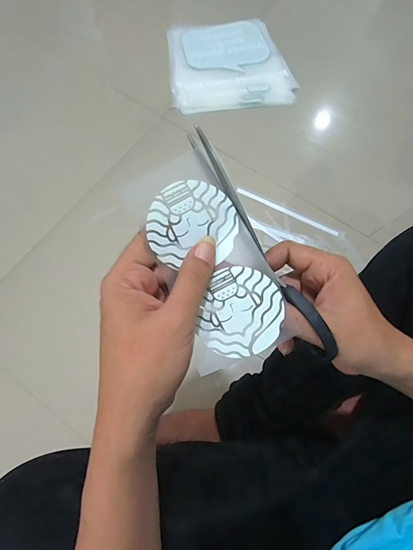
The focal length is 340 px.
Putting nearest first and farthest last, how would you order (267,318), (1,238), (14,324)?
(267,318) < (14,324) < (1,238)

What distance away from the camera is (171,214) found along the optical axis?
0.247 m

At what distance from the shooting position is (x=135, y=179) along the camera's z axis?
66.3 centimetres

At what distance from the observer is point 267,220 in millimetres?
695

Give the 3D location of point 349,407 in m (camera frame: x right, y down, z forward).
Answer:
(0.215, 0.200, 0.512)

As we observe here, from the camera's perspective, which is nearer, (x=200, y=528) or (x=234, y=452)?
(x=200, y=528)

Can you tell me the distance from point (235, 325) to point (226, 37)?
0.855 meters

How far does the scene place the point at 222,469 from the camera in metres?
0.426

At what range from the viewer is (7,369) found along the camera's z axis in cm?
58.3

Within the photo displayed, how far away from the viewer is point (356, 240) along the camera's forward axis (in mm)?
678

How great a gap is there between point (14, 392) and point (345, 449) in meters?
0.513

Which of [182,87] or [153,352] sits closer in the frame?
[153,352]

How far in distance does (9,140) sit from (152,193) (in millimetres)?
367

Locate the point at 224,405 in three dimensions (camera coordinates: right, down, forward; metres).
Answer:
(0.028, 0.197, 0.515)

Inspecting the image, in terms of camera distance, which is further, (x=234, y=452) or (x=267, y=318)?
(x=234, y=452)

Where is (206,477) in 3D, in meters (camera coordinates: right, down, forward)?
(0.000, 0.245, 0.410)

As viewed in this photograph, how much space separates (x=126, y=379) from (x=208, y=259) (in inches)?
3.91

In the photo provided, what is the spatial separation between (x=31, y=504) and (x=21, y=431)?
8.10 inches

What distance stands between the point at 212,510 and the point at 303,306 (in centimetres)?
28.4

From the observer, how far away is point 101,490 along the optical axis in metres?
0.220

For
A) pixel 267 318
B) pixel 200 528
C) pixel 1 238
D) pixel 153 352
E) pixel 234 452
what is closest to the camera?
pixel 153 352

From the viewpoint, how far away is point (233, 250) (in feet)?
0.850

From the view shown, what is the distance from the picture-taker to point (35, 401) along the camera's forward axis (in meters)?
0.567
